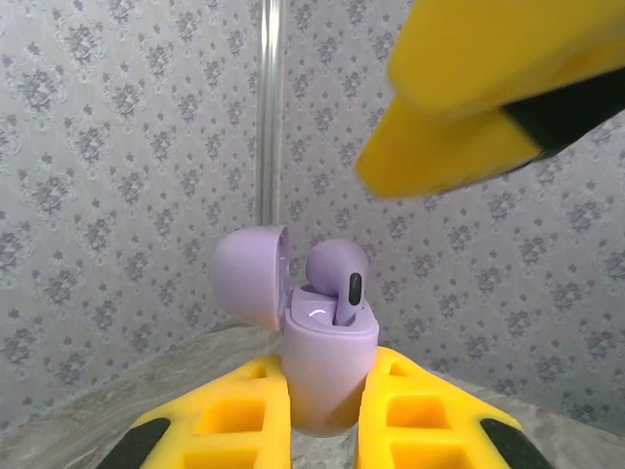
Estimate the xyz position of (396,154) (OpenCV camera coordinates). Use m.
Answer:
(0.026, -0.027, 0.127)

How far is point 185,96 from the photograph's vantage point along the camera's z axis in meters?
0.660

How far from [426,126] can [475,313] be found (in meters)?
0.632

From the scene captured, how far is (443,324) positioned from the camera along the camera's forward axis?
0.718m

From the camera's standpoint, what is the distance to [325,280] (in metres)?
0.086

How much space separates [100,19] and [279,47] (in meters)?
0.363

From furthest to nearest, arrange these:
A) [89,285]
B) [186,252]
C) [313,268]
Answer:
[186,252] → [89,285] → [313,268]

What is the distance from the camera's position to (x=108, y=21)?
21.00 inches

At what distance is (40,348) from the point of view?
0.522 m

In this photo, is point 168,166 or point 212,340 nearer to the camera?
point 168,166

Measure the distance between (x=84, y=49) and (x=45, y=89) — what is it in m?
0.079

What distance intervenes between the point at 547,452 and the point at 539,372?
0.172 m

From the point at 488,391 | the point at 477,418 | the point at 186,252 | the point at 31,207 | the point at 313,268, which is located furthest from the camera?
the point at 186,252

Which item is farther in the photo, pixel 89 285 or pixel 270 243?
pixel 89 285

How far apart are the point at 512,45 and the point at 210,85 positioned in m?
0.725

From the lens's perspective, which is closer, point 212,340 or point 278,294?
point 278,294

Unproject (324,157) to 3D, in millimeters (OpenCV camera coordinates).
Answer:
(15, -159, 790)

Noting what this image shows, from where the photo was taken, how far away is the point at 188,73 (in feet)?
2.166

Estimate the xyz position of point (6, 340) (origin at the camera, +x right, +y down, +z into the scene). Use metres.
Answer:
(-0.399, 0.135, 0.486)

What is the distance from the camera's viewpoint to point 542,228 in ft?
1.987

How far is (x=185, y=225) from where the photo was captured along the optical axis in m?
0.705

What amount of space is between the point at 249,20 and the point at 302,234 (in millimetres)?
450

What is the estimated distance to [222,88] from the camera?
2.387 feet
